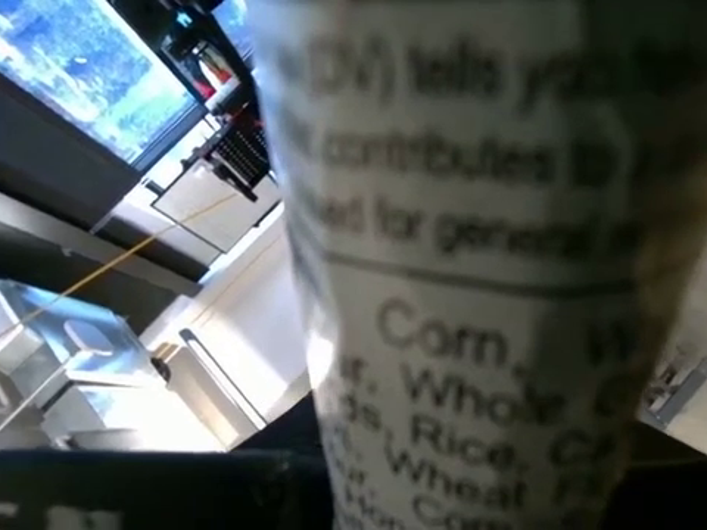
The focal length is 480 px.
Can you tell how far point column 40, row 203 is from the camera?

360cm

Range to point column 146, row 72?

364cm

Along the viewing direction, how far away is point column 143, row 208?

417cm

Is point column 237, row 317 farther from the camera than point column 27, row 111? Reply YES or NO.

YES

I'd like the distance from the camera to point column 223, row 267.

522cm

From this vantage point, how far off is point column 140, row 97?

371cm

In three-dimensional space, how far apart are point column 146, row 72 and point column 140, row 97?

19cm

